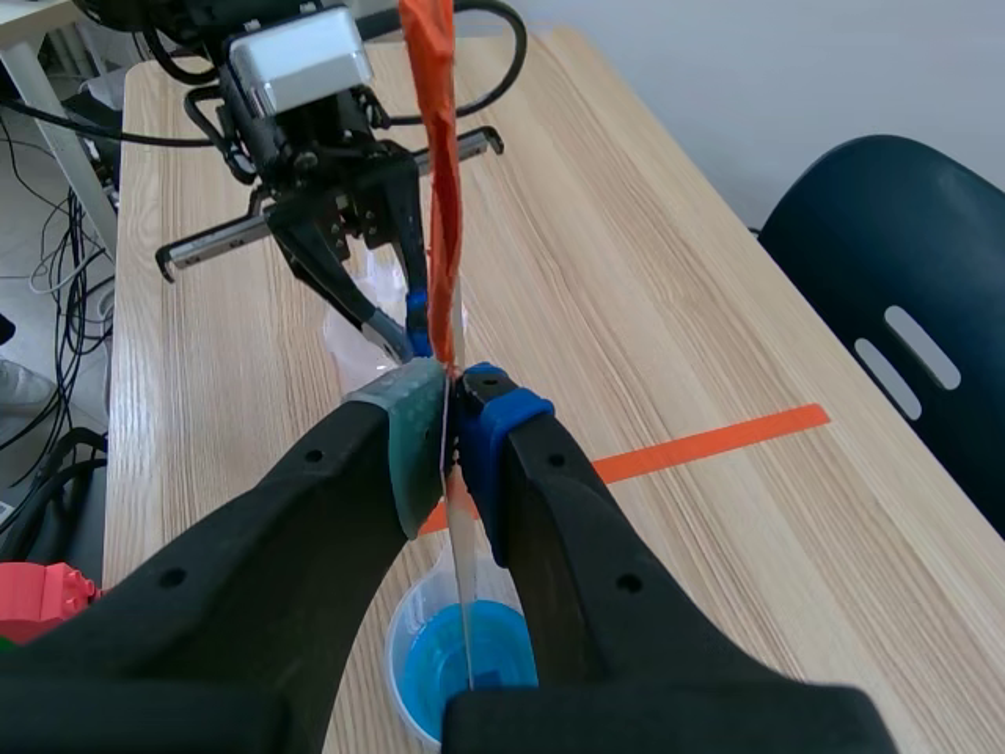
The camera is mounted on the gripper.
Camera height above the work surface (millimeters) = 400
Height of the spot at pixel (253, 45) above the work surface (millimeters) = 305
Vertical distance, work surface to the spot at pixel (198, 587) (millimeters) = 334
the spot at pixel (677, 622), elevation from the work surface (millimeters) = 338
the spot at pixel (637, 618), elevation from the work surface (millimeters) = 337
